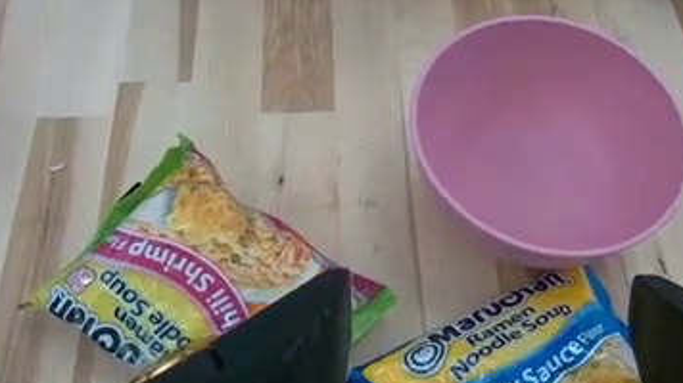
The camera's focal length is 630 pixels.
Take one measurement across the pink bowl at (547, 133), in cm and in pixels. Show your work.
True size ≈ 14.7 cm
Edge pixels: (453, 43), (647, 237)
Apparent size = √((647 - 453)² + (237 - 43)²) = 274 px
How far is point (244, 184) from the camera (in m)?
0.366
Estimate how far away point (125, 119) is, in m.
0.377
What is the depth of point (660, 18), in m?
0.477
